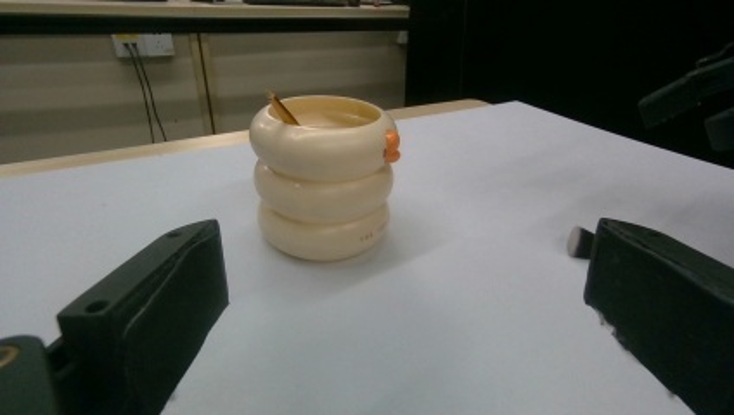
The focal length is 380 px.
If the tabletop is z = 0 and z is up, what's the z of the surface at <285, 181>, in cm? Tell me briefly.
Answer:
It's 6.4 cm up.
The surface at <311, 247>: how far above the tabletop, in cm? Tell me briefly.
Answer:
Its height is 1.8 cm.
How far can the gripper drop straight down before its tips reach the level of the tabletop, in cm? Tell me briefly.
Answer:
The tips are 11.5 cm up.
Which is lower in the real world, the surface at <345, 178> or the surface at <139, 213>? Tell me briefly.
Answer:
The surface at <139, 213> is lower.
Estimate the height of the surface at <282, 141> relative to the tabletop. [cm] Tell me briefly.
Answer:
Its height is 9.2 cm.
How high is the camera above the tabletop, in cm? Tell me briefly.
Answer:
The camera is at 18.0 cm.
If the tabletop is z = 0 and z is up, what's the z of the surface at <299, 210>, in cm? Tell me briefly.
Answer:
Its height is 4.7 cm.
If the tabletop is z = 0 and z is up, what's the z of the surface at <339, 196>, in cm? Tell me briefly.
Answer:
Its height is 5.9 cm.
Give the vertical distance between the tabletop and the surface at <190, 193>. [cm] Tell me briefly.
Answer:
It's 0.0 cm up.
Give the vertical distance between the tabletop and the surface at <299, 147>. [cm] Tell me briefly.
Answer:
Its height is 9.0 cm.
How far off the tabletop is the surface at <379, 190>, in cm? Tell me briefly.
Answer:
Its height is 5.4 cm.
